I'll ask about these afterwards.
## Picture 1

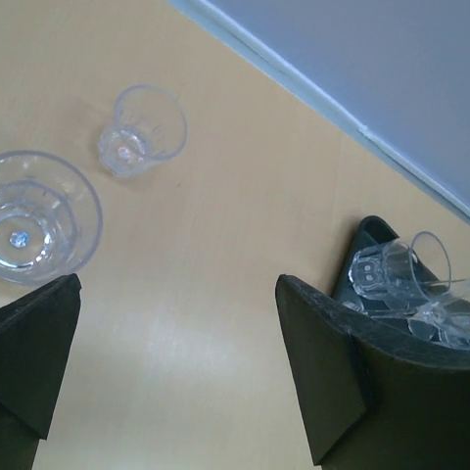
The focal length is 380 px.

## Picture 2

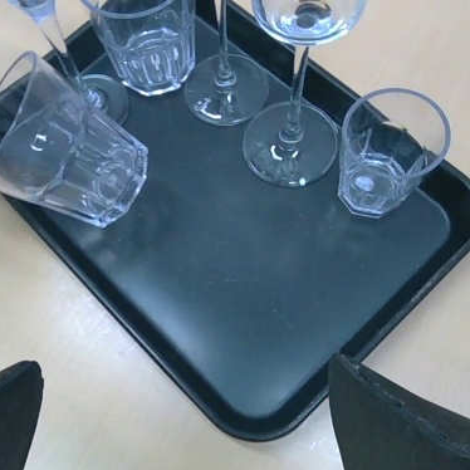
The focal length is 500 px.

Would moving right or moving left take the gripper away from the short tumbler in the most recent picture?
left

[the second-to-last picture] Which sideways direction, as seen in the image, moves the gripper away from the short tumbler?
right

